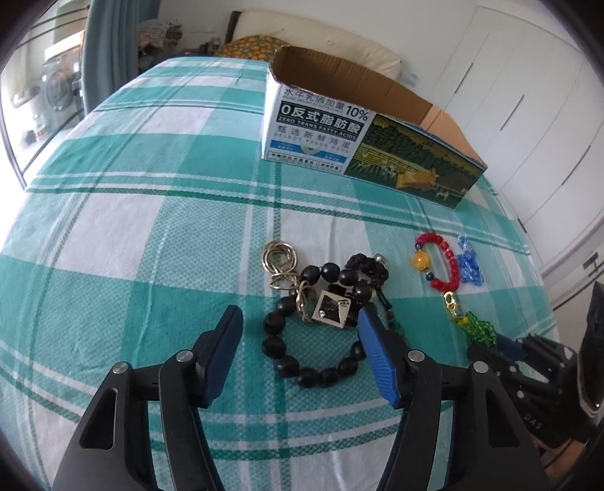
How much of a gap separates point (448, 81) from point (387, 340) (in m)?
3.110

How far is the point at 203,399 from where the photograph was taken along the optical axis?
2.33 inches

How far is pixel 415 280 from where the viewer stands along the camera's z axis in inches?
7.24

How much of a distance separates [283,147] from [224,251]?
118 mm

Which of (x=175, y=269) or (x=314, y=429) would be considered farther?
(x=175, y=269)

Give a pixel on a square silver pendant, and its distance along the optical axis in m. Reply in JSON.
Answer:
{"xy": [332, 310], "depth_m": 0.136}

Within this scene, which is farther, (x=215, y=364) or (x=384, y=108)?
(x=384, y=108)

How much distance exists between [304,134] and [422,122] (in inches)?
12.19

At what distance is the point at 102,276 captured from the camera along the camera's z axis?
110mm

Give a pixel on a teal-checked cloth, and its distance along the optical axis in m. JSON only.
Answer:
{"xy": [151, 212], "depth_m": 0.148}

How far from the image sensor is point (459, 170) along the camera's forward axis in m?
0.220

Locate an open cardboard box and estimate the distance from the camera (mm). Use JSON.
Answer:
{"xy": [362, 125], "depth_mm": 183}

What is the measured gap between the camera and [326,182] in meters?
0.222

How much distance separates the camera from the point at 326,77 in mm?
295

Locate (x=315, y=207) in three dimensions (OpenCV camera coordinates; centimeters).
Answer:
(1.3, -3.6, 19.7)

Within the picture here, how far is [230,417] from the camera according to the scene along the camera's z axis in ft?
0.310

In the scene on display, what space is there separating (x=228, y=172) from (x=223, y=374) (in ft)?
0.547

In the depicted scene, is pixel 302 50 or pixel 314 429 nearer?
pixel 314 429

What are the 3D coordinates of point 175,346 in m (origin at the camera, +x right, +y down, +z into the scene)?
(-0.068, 0.053, 0.107)

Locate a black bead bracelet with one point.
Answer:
(287, 365)

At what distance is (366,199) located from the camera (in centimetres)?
22.6
